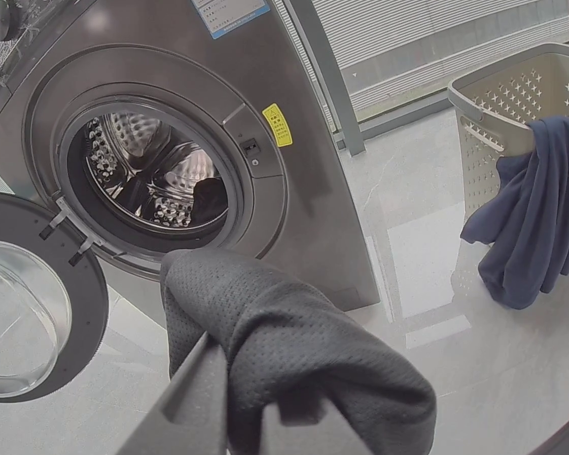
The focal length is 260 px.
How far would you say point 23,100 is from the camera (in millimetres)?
235

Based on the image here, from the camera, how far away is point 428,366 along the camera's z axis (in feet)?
1.539

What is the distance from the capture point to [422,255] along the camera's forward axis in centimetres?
63.7

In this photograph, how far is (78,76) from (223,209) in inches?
14.61

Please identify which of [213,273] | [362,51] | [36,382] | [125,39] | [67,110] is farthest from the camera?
[362,51]

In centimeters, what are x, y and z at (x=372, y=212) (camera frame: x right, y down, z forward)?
(27.0, -4.3, 80.0)

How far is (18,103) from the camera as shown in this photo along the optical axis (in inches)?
9.29

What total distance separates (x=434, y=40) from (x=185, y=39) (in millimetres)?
1115

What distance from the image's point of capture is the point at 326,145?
316mm

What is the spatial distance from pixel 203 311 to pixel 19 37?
40.5 centimetres

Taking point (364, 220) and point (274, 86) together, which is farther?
point (364, 220)

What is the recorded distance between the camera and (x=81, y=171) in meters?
0.382

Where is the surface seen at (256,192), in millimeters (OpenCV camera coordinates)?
(-39, -50, 371)

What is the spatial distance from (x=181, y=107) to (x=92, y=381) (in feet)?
3.150

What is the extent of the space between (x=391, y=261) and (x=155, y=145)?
0.680 m

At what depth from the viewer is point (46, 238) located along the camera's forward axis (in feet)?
1.177

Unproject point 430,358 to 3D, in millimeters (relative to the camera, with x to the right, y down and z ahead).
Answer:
(291, 261, 478)

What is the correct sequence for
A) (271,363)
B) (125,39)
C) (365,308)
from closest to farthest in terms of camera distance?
(271,363) < (125,39) < (365,308)

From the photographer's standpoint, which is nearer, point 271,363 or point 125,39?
point 271,363

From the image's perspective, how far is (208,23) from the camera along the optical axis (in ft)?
0.686

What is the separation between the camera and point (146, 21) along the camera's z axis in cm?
19.9

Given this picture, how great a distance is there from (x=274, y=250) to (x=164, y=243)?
0.229 m

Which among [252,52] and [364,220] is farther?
[364,220]
